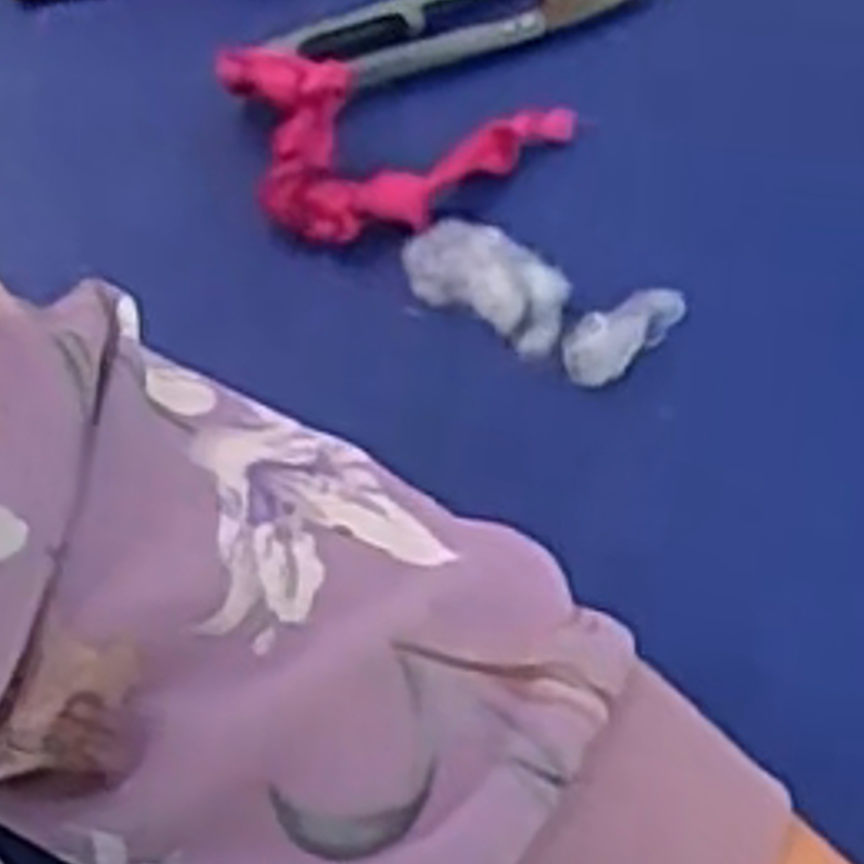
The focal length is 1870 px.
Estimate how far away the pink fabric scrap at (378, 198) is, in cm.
44.1
